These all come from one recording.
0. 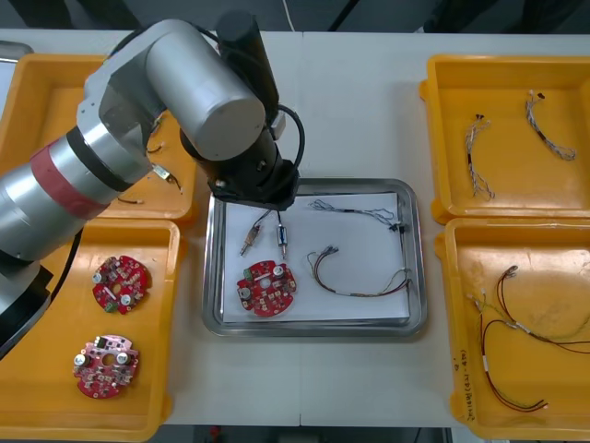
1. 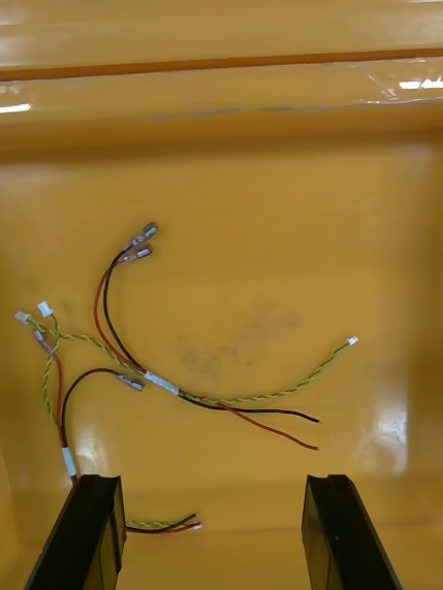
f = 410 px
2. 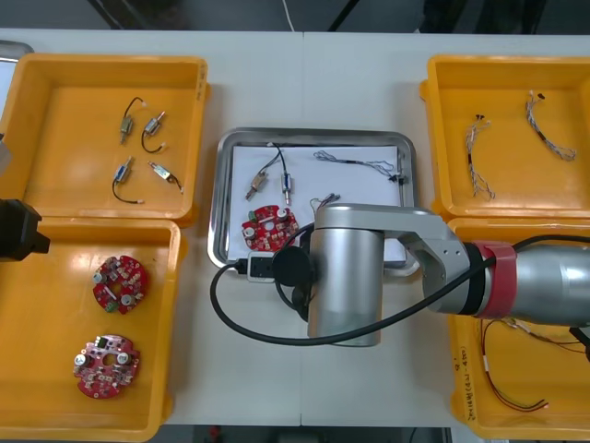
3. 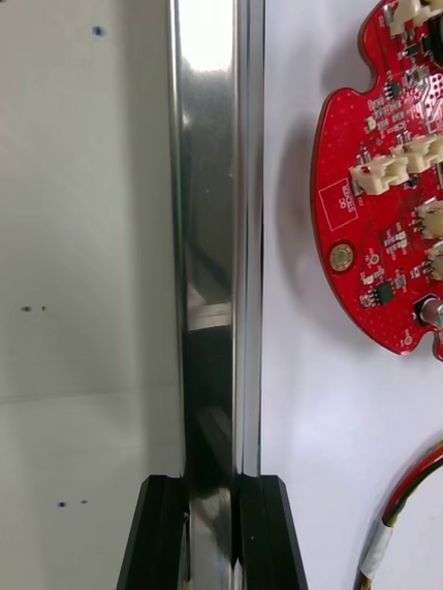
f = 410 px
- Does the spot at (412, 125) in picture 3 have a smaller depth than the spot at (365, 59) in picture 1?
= yes
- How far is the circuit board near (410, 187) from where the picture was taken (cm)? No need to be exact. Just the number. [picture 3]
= 12
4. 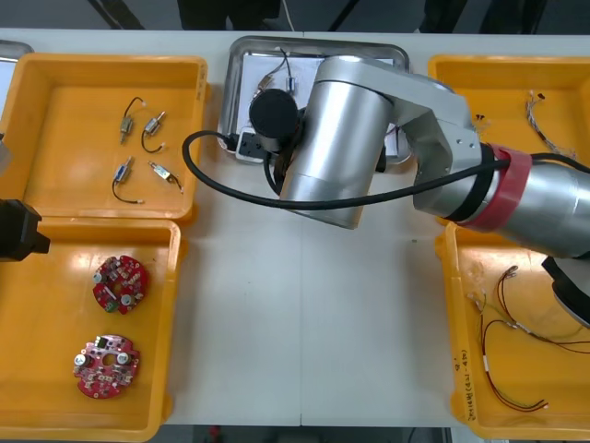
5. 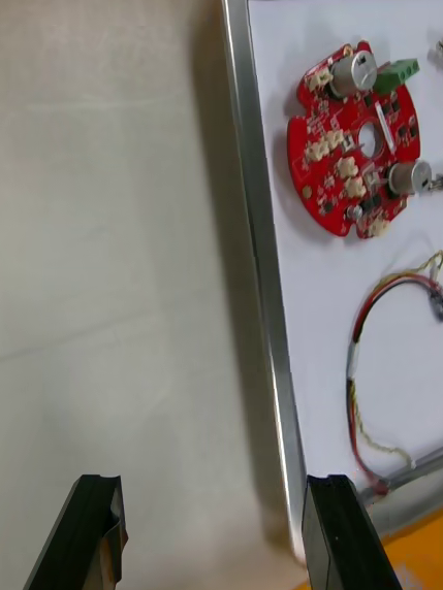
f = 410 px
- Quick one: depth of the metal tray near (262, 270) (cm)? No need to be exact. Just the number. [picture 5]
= 20
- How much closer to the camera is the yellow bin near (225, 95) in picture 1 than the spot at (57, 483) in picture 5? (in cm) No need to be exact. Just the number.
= 5
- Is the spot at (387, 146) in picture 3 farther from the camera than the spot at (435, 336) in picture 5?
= no
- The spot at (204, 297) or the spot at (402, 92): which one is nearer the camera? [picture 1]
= spot at (402, 92)
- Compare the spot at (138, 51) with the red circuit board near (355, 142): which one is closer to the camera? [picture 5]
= spot at (138, 51)
